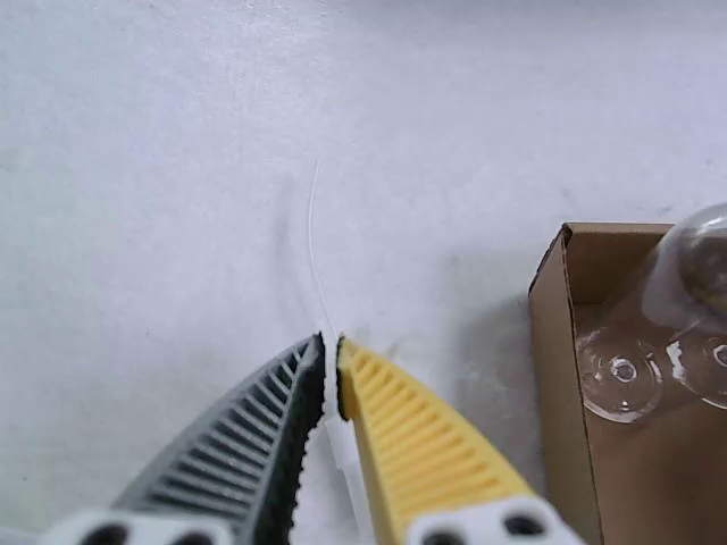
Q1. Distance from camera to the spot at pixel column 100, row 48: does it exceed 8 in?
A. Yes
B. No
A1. A

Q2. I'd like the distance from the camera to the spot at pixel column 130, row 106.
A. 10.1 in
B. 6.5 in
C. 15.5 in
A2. A

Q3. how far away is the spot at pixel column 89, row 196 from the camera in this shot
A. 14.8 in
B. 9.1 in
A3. B

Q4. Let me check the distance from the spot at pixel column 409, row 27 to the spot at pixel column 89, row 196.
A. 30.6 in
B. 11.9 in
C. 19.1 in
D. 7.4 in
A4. D

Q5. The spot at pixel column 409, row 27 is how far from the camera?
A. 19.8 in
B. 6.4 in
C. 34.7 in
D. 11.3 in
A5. D

